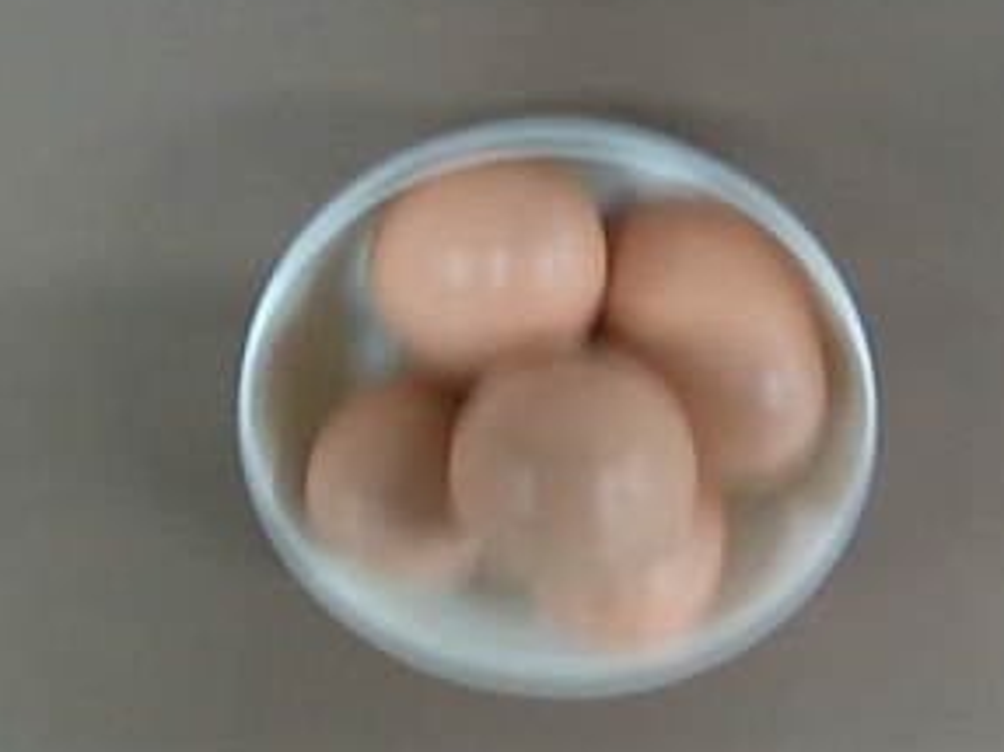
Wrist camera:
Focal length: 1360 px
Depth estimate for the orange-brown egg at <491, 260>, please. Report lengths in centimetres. approx. 24 cm
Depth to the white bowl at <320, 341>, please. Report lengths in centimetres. approx. 26 cm
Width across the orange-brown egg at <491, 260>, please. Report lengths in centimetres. approx. 4 cm
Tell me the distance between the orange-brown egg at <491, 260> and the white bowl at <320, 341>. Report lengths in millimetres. approx. 47 mm
